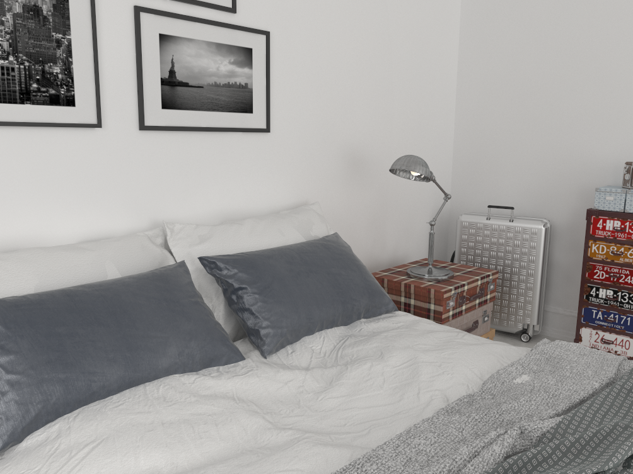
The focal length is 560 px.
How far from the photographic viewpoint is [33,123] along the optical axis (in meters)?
1.99

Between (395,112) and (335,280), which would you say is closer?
(335,280)

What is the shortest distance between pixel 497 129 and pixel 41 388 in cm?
339

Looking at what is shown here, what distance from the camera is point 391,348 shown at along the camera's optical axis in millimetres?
2062

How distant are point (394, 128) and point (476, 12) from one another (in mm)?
1129

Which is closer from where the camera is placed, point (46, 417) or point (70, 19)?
point (46, 417)

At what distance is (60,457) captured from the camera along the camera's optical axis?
137 centimetres

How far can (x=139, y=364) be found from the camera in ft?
5.46

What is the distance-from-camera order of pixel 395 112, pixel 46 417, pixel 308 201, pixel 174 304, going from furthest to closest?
pixel 395 112
pixel 308 201
pixel 174 304
pixel 46 417

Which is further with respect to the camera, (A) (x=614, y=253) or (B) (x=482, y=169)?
(B) (x=482, y=169)

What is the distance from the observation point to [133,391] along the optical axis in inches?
64.2

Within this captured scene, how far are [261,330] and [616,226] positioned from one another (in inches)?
91.1

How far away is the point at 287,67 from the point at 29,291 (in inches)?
66.8

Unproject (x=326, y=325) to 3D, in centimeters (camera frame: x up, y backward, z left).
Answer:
(-36, -228, -4)

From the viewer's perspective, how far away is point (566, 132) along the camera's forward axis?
364cm

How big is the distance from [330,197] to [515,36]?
1780 millimetres

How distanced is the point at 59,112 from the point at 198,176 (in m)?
0.66

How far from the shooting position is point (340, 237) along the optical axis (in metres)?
2.73

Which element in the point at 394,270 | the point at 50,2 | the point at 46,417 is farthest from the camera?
the point at 394,270

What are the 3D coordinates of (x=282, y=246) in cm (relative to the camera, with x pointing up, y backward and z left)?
(-4, -243, 15)

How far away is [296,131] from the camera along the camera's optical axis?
2.97 m

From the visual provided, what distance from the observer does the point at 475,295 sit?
10.3 feet

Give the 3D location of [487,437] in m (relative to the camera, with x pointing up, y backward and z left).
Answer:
(-0.52, -1.44, -0.44)
